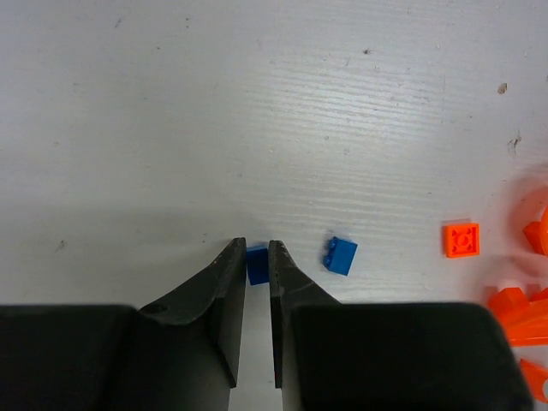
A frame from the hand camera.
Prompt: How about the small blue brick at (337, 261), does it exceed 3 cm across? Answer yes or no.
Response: no

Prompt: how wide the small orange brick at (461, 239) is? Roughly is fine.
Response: 2 cm

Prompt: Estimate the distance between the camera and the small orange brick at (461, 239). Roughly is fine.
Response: 16 cm

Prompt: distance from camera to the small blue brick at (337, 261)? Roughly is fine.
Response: 15 cm

